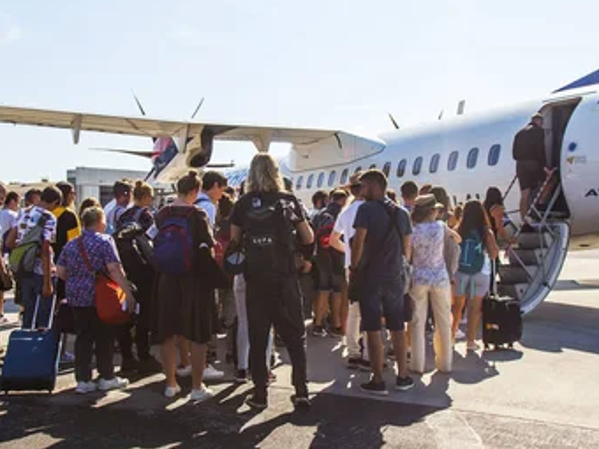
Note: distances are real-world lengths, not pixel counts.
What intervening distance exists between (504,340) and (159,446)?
4822mm

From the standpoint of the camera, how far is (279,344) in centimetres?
874

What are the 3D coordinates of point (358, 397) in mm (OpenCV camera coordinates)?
(497, 1490, 6149)

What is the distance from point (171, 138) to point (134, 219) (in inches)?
529

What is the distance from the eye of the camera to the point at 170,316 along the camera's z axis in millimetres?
5947

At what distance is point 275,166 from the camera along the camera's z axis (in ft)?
18.9

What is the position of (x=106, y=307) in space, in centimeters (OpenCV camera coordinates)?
(-168, 72, 595)

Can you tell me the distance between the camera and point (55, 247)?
7.67 meters

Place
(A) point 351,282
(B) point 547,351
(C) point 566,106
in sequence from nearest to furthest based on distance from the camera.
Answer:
(A) point 351,282, (B) point 547,351, (C) point 566,106

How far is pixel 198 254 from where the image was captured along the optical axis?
5942 mm

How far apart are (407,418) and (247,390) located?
155cm

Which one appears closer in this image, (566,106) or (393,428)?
(393,428)

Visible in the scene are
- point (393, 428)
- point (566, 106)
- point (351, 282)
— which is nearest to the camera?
point (393, 428)

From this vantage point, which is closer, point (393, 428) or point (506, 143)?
point (393, 428)

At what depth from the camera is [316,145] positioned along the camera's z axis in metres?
20.1

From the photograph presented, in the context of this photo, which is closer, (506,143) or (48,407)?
(48,407)

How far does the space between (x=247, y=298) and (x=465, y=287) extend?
3358 mm

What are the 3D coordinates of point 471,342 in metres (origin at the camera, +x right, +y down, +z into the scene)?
(1.99, 1.37, 8.43)

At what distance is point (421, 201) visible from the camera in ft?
23.8

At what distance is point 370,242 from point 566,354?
3.26 metres

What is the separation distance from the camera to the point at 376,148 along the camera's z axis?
57.0 ft

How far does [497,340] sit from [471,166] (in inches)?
234

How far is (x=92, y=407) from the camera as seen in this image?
5.59m
